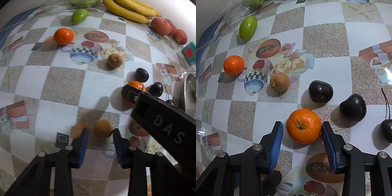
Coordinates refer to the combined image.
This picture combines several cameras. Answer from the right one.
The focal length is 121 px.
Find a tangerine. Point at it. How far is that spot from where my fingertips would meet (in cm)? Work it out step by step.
Where the fingertips would meet: pixel (301, 127), depth: about 12.9 cm
Tangerine: pixel (303, 126), depth: about 11.3 cm
Ahead = object depth - fingertip depth = 11.3 - 12.9 = -1.6 cm
Right of the fingertips: about 0.2 cm
Down from the fingertips: about -0.5 cm
Distance = sqrt(ahead^2 + right^2 + down^2) = sqrt((-1.6)^2 + 0.2^2 + (-0.5)^2) = 1.7 cm
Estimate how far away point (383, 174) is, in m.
0.046
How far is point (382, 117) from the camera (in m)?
0.111
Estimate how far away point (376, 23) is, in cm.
13.5
